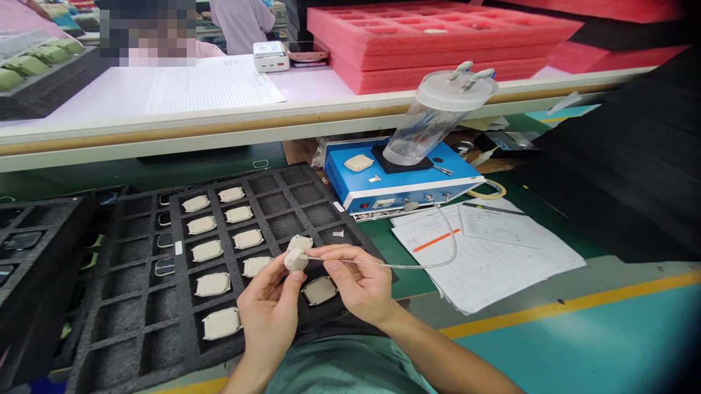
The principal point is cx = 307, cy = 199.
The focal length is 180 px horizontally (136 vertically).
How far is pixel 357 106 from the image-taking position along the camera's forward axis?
259 millimetres

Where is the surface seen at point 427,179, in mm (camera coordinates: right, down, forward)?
(214, -48, 315)

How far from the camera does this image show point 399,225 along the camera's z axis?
0.39m

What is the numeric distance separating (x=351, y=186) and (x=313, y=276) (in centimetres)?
20.6

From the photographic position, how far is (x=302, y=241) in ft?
0.98

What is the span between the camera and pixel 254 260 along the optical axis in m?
0.30

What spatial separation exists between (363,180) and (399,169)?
7.2 centimetres

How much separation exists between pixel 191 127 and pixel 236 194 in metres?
0.18

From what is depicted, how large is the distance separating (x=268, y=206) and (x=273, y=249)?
122mm

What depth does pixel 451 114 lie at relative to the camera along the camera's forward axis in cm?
21.1

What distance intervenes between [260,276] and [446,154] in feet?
1.43

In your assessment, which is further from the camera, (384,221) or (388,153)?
(384,221)

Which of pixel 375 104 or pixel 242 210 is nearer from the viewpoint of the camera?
pixel 375 104

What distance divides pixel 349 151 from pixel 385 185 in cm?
11.8

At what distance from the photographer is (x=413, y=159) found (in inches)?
12.10

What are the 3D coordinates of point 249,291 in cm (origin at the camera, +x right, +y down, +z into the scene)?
(-6.8, 14.1, 20.5)

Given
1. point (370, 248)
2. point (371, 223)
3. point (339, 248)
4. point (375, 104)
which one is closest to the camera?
point (339, 248)

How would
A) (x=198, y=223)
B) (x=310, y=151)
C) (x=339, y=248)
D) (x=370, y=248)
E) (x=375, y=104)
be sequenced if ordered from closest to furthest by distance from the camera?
(x=339, y=248)
(x=375, y=104)
(x=370, y=248)
(x=198, y=223)
(x=310, y=151)

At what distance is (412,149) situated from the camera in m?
0.29

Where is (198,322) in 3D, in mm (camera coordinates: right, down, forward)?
(-150, 223, 242)

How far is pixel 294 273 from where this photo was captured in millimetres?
231

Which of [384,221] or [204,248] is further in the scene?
[384,221]

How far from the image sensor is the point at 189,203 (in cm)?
36.4
